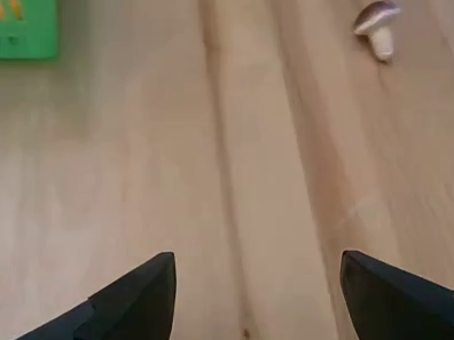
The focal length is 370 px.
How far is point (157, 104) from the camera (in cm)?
19.7
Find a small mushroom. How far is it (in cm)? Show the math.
Location: (374, 23)
Edges: (355, 25), (391, 32)
Apparent span = sqrt((391 - 355)^2 + (32 - 25)^2) = 37 px
True span: about 2.3 cm
Distance = focal length * true span / apparent span = 370 * 2.3 / 37 = 23.0 cm
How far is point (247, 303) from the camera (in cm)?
17.0
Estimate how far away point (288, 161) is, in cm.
20.3
